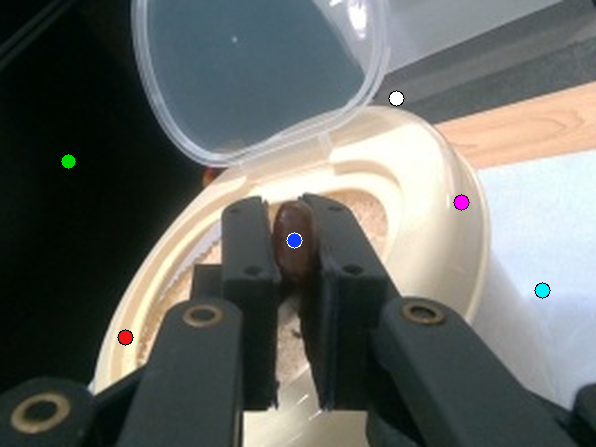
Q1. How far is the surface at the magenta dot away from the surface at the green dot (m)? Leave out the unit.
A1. 1.269

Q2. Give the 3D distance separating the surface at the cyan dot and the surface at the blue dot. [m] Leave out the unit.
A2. 0.254

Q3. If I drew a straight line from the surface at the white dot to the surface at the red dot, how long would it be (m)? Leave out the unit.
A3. 1.887

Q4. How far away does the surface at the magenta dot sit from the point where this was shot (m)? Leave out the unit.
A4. 0.175

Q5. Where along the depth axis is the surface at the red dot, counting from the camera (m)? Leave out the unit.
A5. 0.249

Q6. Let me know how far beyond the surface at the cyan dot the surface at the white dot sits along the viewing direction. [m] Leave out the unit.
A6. 1.686

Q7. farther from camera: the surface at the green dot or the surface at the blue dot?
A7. surface at the green dot

